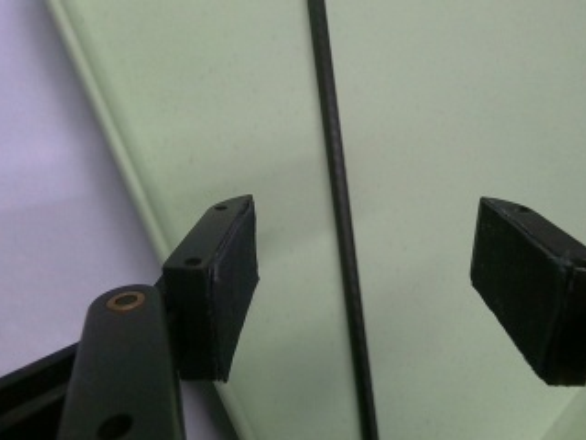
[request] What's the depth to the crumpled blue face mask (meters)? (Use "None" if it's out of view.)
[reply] None
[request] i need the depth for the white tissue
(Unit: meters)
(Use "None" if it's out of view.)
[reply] None
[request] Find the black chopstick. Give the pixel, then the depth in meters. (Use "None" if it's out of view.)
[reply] (x=341, y=239), 0.14m
